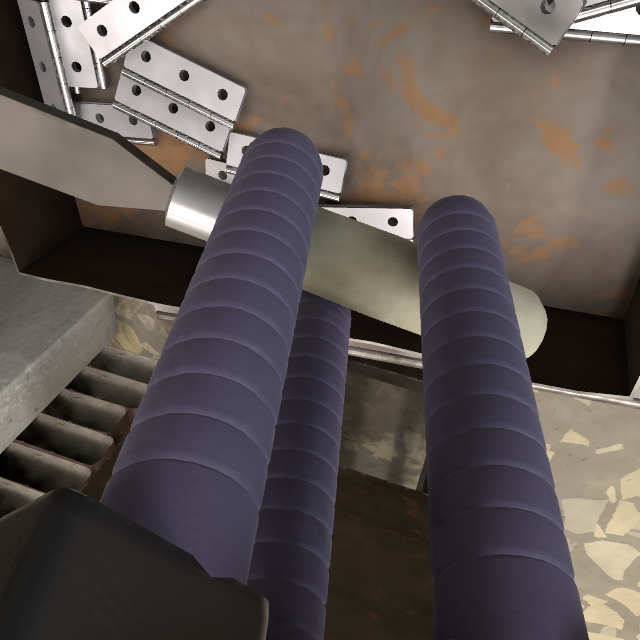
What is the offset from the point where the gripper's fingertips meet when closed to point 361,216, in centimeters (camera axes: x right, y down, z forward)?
(1.1, -2.5, 13.2)

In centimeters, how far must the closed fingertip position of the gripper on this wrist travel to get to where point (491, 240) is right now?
3.6

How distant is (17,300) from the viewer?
124.6 cm

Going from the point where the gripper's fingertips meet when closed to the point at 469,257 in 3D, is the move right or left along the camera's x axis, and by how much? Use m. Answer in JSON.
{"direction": "right", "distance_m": 0.019}

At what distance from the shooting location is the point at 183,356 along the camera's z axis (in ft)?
0.234

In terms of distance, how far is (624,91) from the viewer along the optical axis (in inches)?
8.39

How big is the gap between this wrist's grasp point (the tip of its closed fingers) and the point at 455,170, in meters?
0.128

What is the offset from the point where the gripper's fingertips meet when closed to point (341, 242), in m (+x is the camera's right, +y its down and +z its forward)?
(-0.003, 0.006, -0.012)

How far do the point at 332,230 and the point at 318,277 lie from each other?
1.1 centimetres

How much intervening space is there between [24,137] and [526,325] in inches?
4.54

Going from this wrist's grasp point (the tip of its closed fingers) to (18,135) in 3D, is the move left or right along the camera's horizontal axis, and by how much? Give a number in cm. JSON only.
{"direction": "left", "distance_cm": 6.9}

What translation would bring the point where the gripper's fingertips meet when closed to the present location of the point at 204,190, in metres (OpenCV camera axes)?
(-0.032, -0.005, -0.015)

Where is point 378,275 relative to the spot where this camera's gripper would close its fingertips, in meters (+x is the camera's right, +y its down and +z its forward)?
(0.005, 0.013, -0.010)

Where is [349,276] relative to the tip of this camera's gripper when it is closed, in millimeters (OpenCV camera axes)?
(-1, 13, -11)

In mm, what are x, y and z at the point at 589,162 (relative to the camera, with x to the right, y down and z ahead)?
(105, -61, 231)

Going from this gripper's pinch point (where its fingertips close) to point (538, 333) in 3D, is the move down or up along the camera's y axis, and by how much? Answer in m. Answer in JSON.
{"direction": "down", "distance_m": 0.026}

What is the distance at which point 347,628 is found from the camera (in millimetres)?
626

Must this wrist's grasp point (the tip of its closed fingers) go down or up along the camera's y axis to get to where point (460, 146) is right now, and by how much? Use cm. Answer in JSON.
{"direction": "up", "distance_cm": 4.9}

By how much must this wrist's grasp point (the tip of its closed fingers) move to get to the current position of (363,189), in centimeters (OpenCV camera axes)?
(1.2, -3.7, 13.0)
